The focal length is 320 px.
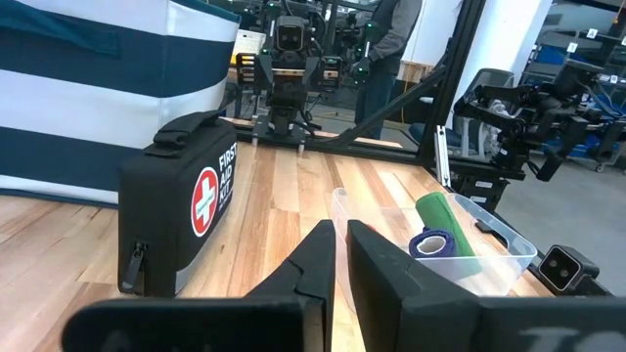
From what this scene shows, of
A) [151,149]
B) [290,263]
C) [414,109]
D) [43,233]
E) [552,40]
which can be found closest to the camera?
[290,263]

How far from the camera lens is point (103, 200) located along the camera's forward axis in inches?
16.17

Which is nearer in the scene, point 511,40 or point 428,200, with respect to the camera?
point 428,200

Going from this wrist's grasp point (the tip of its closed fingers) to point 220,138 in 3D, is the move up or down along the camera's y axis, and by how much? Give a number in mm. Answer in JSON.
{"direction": "up", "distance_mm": 64}

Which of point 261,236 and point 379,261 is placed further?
point 261,236

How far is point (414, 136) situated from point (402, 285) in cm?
86.4

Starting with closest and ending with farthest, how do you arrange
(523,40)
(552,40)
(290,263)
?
(290,263), (523,40), (552,40)

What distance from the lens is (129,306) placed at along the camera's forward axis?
0.113ft

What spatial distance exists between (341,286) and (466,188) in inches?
24.43

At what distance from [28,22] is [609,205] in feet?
14.596

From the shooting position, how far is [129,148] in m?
0.376

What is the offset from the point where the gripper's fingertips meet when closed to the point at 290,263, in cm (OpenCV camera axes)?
(-1.6, 0.0, -3.8)

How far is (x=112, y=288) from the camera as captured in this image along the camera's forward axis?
0.297 m

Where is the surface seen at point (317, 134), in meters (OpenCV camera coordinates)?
(0.006, -0.117, 0.826)

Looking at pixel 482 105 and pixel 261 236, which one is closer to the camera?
pixel 261 236

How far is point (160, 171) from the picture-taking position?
245mm

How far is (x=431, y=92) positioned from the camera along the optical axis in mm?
745

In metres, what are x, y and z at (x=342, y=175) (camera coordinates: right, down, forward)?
(0.058, -0.008, 0.663)

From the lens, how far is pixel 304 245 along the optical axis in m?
0.083

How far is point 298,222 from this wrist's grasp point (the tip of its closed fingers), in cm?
35.8

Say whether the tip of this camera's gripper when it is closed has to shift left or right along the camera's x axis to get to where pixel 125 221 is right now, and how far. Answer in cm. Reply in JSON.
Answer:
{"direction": "left", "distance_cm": 16.5}

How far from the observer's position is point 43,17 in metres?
0.302

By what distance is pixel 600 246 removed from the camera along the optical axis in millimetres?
2333

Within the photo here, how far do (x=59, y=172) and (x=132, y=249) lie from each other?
21.7 cm

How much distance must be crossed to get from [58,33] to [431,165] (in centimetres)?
75.0

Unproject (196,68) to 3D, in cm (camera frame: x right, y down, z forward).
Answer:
(-15.0, -13.9, 39.8)

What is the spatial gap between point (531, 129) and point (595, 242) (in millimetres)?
2391
